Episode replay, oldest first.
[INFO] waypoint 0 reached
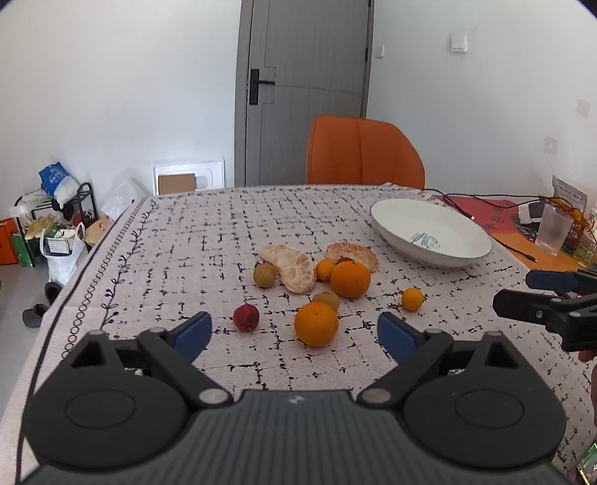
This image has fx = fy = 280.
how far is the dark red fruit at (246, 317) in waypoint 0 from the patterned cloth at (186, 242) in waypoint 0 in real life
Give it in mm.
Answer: roughly 185 millimeters
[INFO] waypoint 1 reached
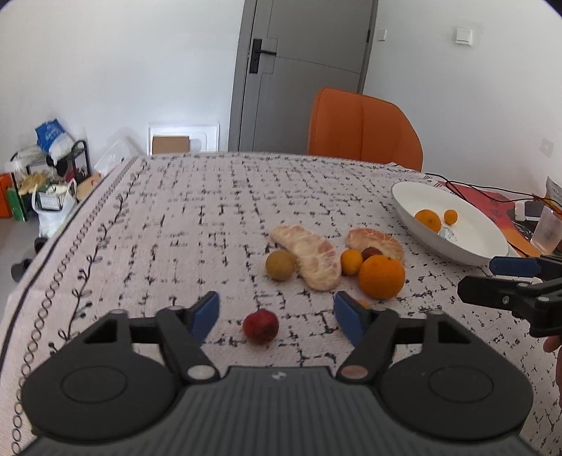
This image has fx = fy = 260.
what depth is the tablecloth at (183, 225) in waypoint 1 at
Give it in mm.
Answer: roughly 269 millimeters
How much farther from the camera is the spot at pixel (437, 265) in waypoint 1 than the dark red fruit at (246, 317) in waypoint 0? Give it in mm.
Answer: 37 millimeters
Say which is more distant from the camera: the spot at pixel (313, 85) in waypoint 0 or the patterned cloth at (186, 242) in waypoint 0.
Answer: the spot at pixel (313, 85) in waypoint 0
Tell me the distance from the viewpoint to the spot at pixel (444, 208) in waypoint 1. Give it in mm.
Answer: roughly 383 millimeters
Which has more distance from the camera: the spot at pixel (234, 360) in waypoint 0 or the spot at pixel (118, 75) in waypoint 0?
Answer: the spot at pixel (118, 75) in waypoint 0
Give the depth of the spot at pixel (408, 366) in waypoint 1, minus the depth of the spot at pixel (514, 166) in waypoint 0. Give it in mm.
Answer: -710 millimeters
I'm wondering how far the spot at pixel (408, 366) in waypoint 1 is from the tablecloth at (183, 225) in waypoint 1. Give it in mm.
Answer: roughly 257 millimeters
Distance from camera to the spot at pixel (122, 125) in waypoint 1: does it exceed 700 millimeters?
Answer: yes
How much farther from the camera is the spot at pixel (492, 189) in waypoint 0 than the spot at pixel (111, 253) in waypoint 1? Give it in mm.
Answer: 681 millimeters
